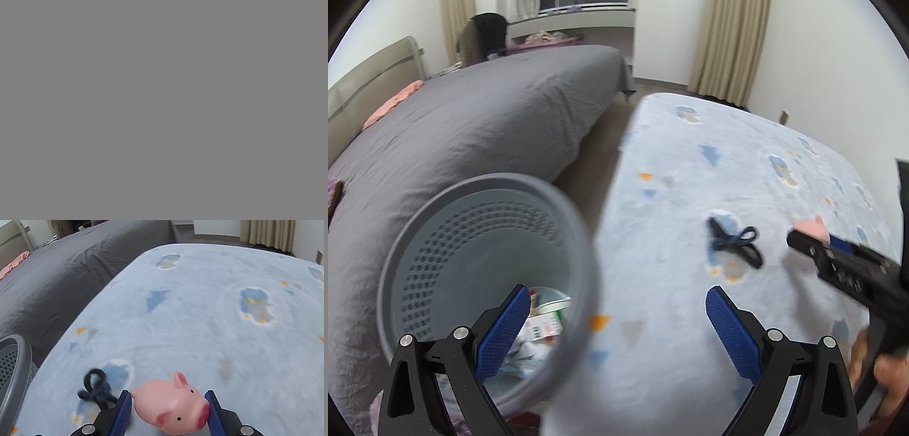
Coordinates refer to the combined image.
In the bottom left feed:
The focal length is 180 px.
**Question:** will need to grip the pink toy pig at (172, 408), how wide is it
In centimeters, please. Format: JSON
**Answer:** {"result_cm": 4.0}

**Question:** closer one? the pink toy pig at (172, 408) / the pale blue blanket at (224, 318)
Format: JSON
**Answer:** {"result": "pink toy pig"}

